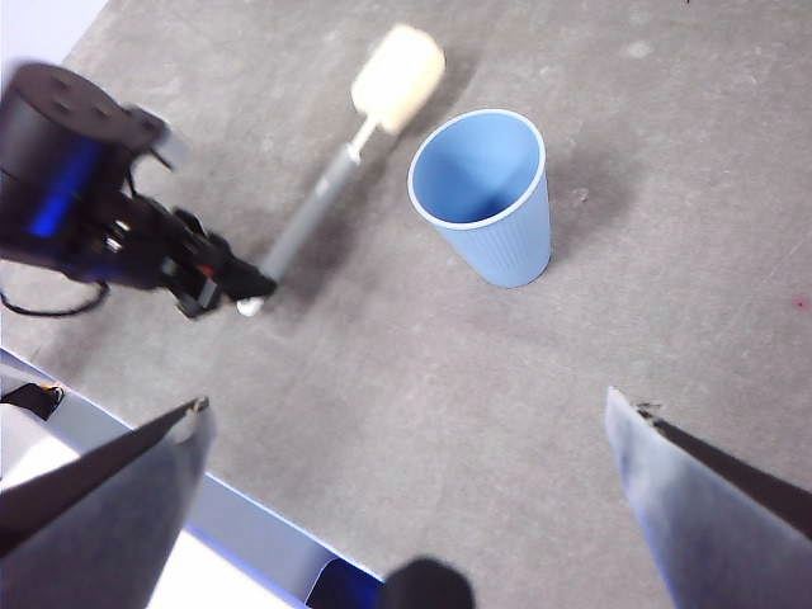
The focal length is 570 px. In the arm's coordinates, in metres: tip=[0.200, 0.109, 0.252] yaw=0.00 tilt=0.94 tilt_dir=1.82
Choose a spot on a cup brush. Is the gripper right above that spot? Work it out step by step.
Cup brush: at (336, 171)
Going straight down, the gripper lands at: (545, 548)
Gap right in the picture ≈ -0.141 m
Gap up in the picture ≈ 0.302 m
Picture right, in the arm's axes = (cos(yaw), sin(yaw)) = (cos(0.00), sin(0.00)) = (1.000, 0.000)
Picture up, in the arm's axes = (-sin(yaw), cos(yaw)) = (0.000, 1.000)
Move = gap right × picture right + gap up × picture up = -0.141 × (1.000, 0.000) + 0.302 × (0.000, 1.000) = (-0.141, 0.302) m
Goal = tip + move = (0.200, 0.109) + (-0.141, 0.302) = (0.059, 0.411) m
Distance to move = √((-0.141)² + 0.302²) = 0.333 m
Lined up (within 0.02 m)? 0.333 ≥ 0.02, so no
